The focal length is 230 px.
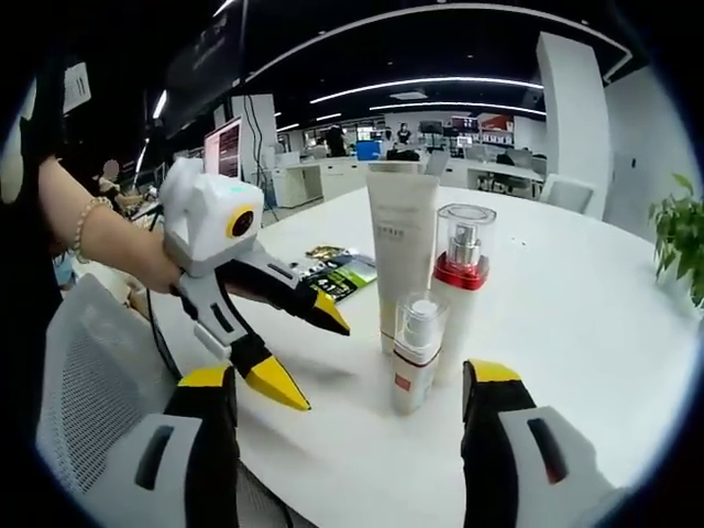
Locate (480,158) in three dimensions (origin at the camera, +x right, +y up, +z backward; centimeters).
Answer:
(199.4, 161.3, -286.5)

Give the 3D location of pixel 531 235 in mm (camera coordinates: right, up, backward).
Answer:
(491, 78, -479)

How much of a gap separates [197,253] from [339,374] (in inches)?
7.21

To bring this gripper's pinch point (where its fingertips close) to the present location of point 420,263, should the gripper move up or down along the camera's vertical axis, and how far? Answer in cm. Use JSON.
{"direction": "up", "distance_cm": 5.7}

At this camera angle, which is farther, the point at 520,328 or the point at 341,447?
the point at 520,328

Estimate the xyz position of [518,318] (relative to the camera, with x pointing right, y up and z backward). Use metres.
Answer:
(0.237, -0.075, -0.255)

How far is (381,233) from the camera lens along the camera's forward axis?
0.615 feet

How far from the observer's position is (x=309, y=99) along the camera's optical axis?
447.4 cm

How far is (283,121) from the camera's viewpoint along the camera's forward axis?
16.311 feet

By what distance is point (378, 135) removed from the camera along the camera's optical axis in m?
5.196

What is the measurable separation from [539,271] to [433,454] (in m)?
0.390

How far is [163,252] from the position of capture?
15.0 centimetres

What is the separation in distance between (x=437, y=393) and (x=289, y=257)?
0.398m

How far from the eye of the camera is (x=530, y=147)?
3.756 meters

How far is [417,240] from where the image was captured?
0.553ft

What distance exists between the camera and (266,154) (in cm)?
357.2

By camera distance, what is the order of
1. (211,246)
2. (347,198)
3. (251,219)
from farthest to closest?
(347,198)
(251,219)
(211,246)

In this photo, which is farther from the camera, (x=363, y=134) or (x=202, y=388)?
(x=363, y=134)

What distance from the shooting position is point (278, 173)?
11.479 feet

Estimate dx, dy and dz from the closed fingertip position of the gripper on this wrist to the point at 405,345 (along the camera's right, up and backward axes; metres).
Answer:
(0.025, 0.003, -0.014)

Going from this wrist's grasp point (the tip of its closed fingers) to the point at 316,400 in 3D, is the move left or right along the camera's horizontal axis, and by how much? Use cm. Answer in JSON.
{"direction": "left", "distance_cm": 4.4}

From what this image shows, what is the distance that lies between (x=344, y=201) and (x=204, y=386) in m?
0.874

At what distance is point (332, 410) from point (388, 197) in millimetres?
198

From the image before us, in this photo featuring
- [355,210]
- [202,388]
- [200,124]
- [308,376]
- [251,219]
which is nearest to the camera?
[202,388]

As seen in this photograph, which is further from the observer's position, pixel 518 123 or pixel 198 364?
pixel 518 123

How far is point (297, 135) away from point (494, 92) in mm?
5080

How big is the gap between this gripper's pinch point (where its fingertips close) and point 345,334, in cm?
9.7
